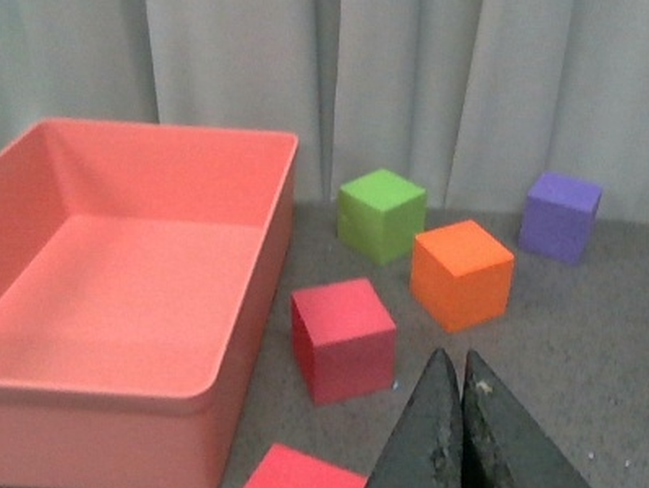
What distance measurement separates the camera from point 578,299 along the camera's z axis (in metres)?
0.571

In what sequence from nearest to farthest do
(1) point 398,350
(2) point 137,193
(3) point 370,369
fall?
(3) point 370,369 → (1) point 398,350 → (2) point 137,193

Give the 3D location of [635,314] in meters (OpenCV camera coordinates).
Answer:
(0.277, 0.062, 0.556)

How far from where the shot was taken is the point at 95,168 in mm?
653

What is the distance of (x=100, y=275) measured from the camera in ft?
1.965

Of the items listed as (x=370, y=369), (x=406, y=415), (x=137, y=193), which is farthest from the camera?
(x=137, y=193)

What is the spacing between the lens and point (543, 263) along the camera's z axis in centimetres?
62.1

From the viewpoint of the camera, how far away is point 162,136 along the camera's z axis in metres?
0.627

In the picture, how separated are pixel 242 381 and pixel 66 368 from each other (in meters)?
0.149

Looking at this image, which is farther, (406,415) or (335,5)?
(335,5)

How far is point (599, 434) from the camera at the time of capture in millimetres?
442

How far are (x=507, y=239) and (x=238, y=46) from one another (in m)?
0.329

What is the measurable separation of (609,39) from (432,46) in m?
0.167

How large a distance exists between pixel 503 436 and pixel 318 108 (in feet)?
2.021

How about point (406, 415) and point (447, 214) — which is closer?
point (406, 415)

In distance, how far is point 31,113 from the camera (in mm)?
726

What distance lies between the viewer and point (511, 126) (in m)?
0.639

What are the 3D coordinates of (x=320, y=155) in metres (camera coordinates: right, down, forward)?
(-0.003, -0.093, 0.695)

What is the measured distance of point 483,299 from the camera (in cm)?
53.0

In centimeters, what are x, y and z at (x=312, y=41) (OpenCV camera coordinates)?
(-1.1, -19.6, 63.4)

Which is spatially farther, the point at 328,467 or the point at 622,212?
the point at 622,212

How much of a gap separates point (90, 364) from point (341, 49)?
1.147ft
